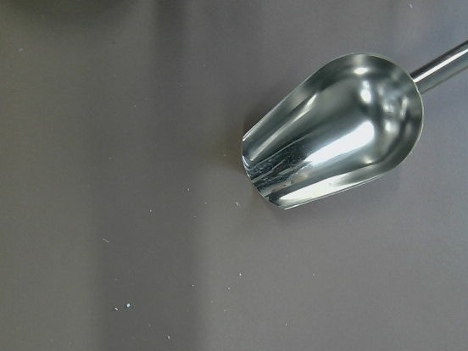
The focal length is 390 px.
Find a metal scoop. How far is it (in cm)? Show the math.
Pixel: (340, 127)
Endpoints: (356, 53), (419, 136)
Size in pixels = √((419 − 356)² + (136 − 53)²) = 104 px
Real size ≈ 8.1 cm
Depth = focal length × real size ÷ size in pixels = 390 × 8.1 ÷ 104 = 30.4 cm
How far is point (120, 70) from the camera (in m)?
0.33
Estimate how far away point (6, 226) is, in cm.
33.8
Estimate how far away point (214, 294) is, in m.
0.35
